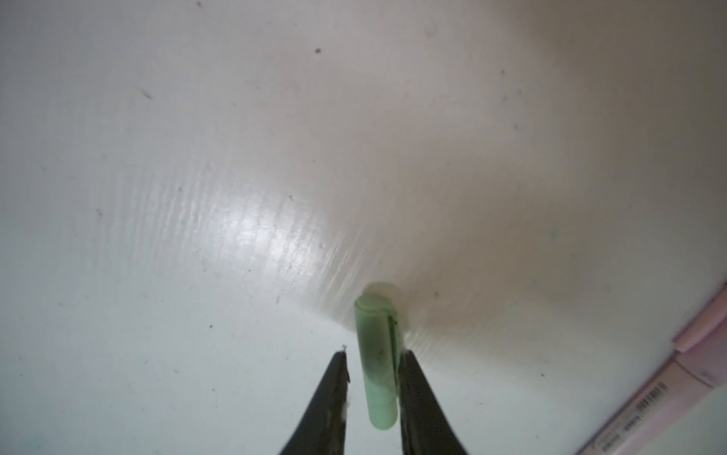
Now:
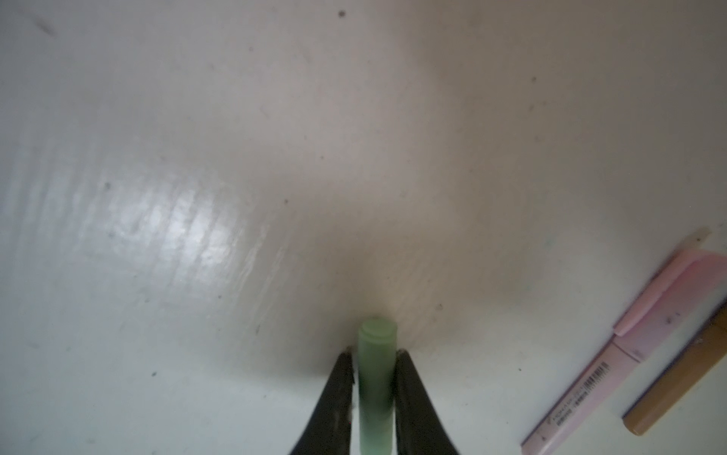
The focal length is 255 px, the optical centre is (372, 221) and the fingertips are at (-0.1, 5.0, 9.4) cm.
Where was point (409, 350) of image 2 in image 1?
[413, 346]
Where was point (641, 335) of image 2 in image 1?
[710, 354]
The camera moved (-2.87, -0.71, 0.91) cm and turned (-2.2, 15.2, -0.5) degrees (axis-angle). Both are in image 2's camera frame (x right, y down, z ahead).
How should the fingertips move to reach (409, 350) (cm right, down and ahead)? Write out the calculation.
Match in image 1: (413, 346)
Lens distortion: small
Corrected for the turn = (413, 346) rotated by (2.2, -15.2, 0.5) degrees = (344, 333)
Shift in x = 344 - 409 = -65 px
Pixels from centre = 344 - 372 = -28 px
Depth = (focal length * move right - pixels from centre * move ahead) / shift = (255 * (-2.87) - (-28) * 0.91) / (-65) = (-731.85 - (-25.48)) / (-65) = -706.37 / (-65) = 10.9 cm
Right of the camera: about 1.6 cm
Down from the camera: about 5.2 cm
From the fingertips = (right, down, depth) - fingertips = (1.6, 5.2, 10.9) - (-0.1, 5.0, 9.4) = (1.7, 0.2, 1.5) cm
Would closing now pinch that exact spot? maybe
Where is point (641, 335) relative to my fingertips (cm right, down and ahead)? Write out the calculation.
Match in image 1: (710, 354)
Lens distortion: small
Corrected for the turn = (710, 354) rotated by (2.2, -15.2, 0.5) degrees = (565, 314)
Shift in x = 565 - 641 = -76 px
Pixels from centre = 565 - 372 = 193 px
Depth = (focal length * move right - pixels from centre * move ahead) / shift = (255 * (-2.87) - 193 * 0.91) / (-76) = (-731.85 - 175.63) / (-76) = -907.48 / (-76) = 11.9 cm
Right of the camera: about 12.5 cm
Down from the camera: about 5.0 cm
From the fingertips = (right, down, depth) - fingertips = (12.5, 5.0, 11.9) - (-0.1, 5.0, 9.4) = (12.6, 0.0, 2.5) cm
Would closing now pinch that exact spot? no
